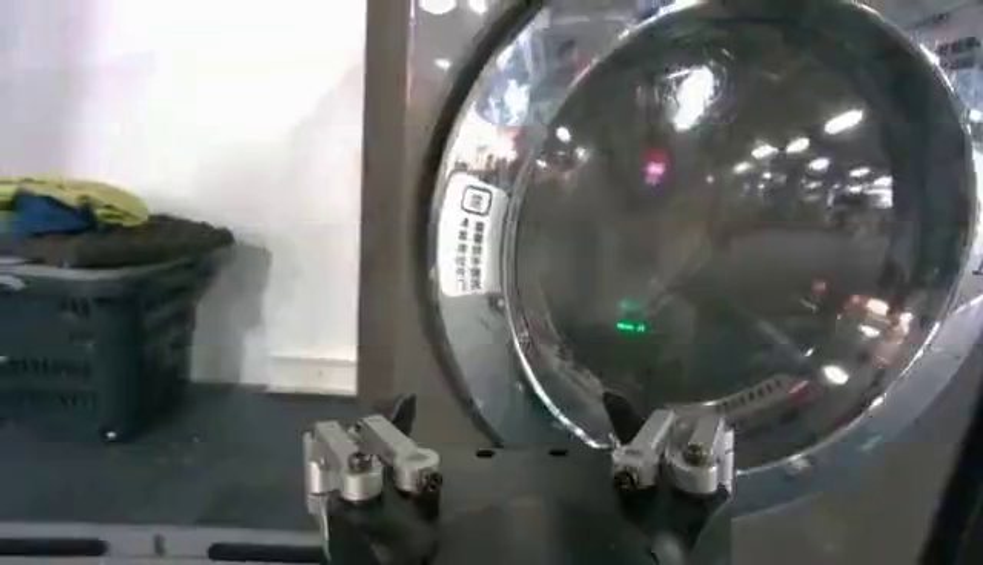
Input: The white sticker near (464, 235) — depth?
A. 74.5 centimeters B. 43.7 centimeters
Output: B
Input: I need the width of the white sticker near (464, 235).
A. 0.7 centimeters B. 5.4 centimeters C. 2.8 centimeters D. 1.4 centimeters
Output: B
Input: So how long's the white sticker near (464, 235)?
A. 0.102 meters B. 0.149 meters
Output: A
